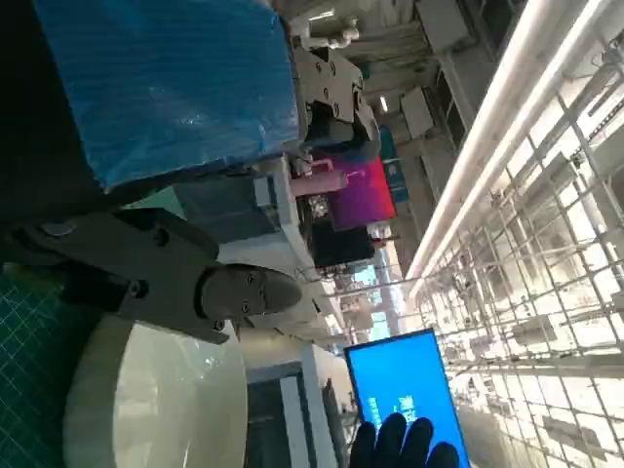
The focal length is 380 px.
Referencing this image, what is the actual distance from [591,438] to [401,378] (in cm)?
353.9

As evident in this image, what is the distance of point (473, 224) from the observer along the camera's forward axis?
501.2 cm

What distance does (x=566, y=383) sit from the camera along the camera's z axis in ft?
12.748

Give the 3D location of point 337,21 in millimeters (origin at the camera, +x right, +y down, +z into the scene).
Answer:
(320, -2532, 4483)

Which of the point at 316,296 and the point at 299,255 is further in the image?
the point at 316,296

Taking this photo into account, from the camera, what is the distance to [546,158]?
138.45 inches

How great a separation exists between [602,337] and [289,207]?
126.45 inches

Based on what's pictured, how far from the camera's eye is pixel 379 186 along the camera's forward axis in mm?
2136

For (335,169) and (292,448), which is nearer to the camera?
(292,448)

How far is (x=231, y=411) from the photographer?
428 mm

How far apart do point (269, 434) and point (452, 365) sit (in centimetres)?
457.0

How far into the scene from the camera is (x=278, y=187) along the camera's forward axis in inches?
69.54

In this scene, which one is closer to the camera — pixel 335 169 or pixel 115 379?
pixel 115 379

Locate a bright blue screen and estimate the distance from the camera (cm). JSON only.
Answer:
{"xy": [405, 385], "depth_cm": 139.3}

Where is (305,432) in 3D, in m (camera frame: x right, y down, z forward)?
(-0.018, 0.675, 1.309)

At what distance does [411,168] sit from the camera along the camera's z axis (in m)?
5.549

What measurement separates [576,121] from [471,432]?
13.550ft

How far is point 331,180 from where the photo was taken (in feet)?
6.705
